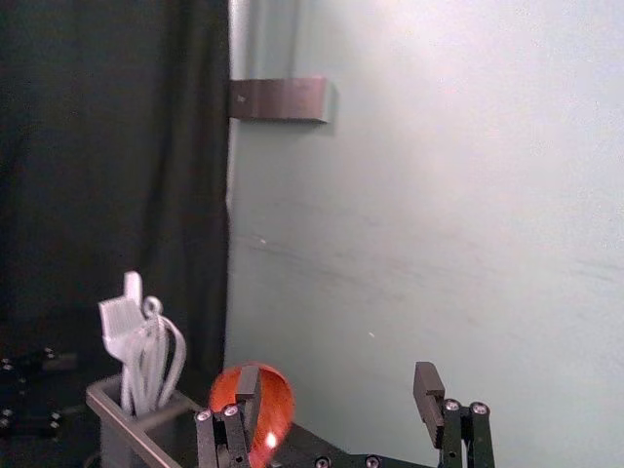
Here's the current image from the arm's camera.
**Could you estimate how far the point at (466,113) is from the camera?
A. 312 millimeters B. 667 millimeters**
B

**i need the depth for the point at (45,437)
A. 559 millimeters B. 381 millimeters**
B

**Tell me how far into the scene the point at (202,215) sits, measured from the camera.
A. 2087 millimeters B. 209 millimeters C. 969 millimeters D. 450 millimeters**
C

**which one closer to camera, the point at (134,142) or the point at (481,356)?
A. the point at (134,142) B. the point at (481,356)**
B

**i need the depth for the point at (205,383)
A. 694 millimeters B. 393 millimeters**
A

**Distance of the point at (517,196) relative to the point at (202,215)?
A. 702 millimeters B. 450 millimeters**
A

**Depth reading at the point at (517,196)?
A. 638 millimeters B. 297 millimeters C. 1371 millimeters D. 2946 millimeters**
A

